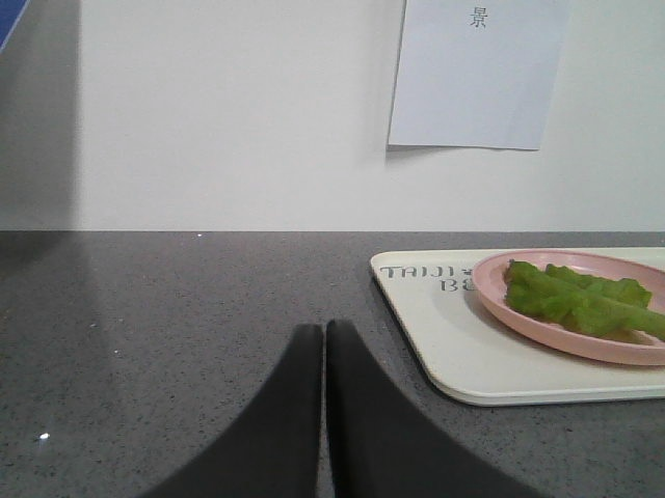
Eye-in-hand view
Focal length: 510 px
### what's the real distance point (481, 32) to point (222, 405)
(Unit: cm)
approx. 52.3 centimeters

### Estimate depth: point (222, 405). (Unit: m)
approx. 0.324 meters

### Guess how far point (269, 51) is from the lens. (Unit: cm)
approx. 62.2 centimeters

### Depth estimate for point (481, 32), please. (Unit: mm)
approx. 620 millimeters

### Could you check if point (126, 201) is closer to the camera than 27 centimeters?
no

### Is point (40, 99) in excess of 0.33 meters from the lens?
yes

